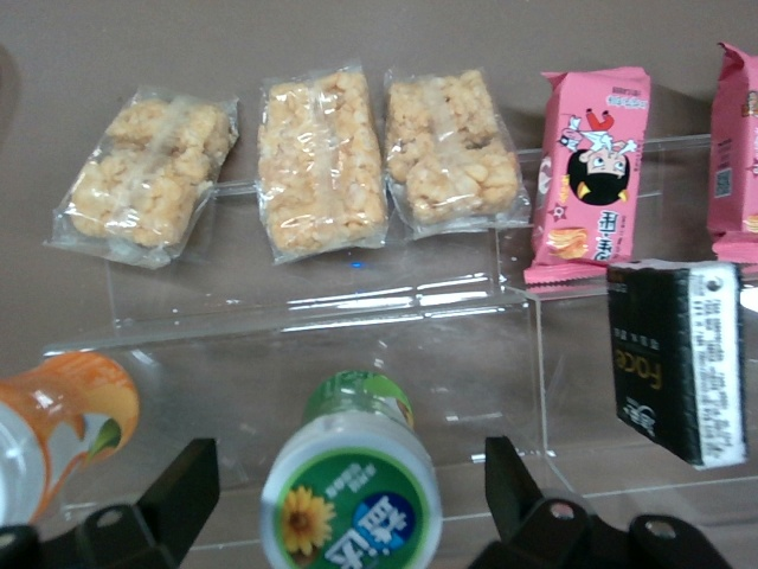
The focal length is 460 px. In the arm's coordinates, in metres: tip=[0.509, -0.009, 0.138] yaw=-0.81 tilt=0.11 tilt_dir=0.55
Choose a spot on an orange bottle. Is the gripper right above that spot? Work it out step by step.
Orange bottle: pixel (69, 411)
Going straight down, the gripper lands at: (355, 442)
Gap right in the picture ≈ -0.105 m
Gap up in the picture ≈ 0.009 m
Picture right, in the arm's axes = (cos(yaw), sin(yaw)) = (cos(-0.81), sin(-0.81)) = (0.689, -0.724)
Picture up, in the arm's axes = (-sin(yaw), cos(yaw)) = (0.724, 0.689)
Move = gap right × picture right + gap up × picture up = -0.105 × (0.689, -0.724) + 0.009 × (0.724, 0.689) = (-0.066, 0.082) m
New position = tip + move = (0.509, -0.009) + (-0.066, 0.082) = (0.443, 0.073) m
Distance to move = √((-0.066)² + 0.082²) = 0.105 m
Lined up (within 0.02 m)? 0.105 ≥ 0.02, so no
